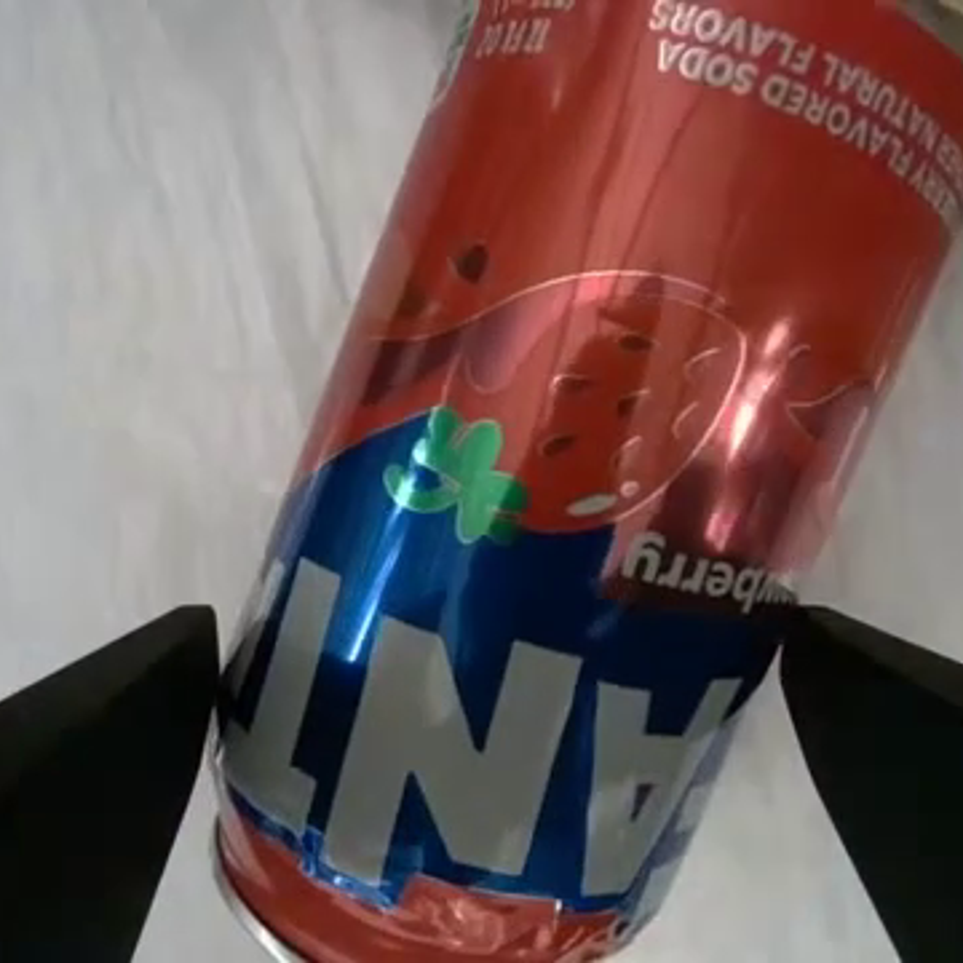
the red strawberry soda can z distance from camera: 3 in
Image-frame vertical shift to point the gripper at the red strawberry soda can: Up
